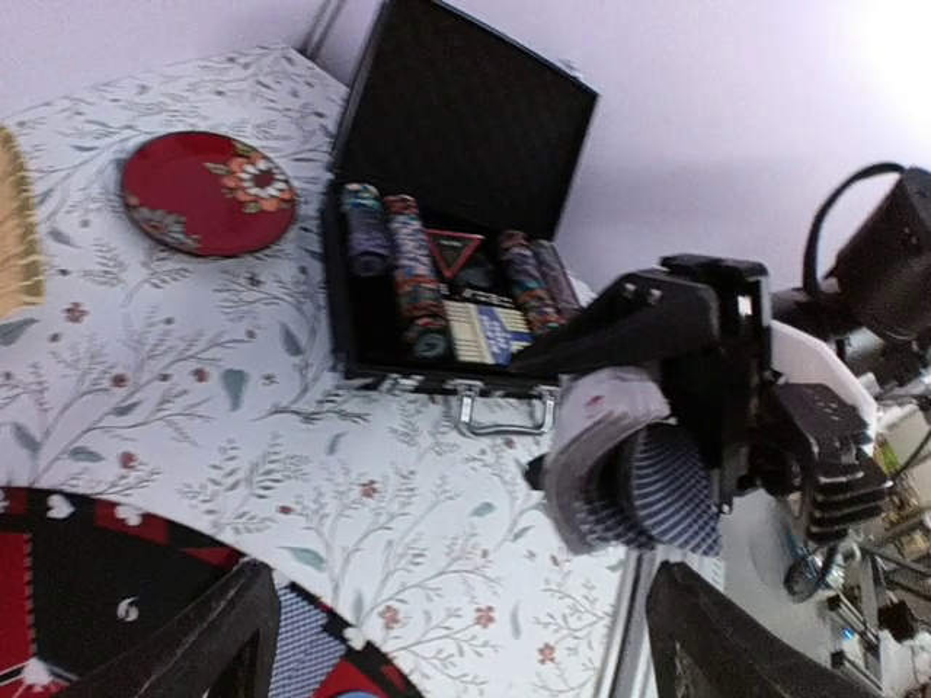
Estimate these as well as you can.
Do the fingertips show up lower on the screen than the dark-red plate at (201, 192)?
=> yes
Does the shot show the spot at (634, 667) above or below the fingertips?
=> below
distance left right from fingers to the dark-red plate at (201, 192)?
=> left: 22 cm
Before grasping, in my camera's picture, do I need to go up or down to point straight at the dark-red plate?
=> up
